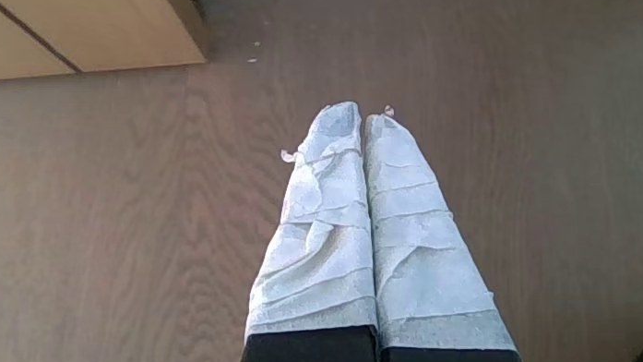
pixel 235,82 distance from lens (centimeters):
73.7
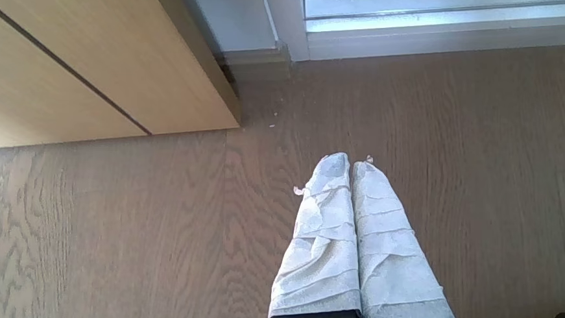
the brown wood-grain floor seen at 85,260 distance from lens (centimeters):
72.7
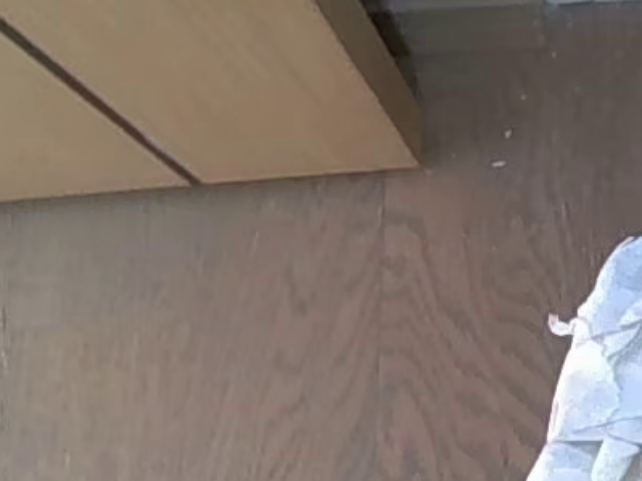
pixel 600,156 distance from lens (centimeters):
72.7
